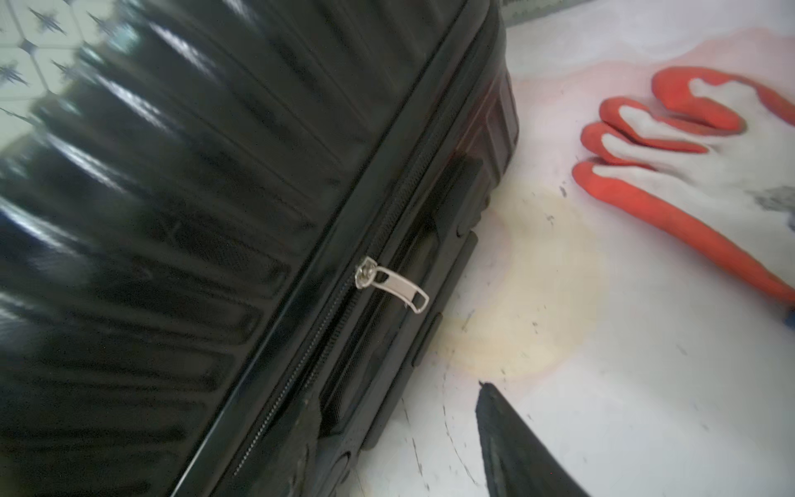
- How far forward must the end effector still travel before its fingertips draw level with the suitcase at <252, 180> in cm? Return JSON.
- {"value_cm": 1.7}
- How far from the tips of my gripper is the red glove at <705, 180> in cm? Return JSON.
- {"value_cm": 19.8}
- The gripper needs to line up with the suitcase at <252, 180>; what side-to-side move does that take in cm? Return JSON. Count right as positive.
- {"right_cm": -4.2}
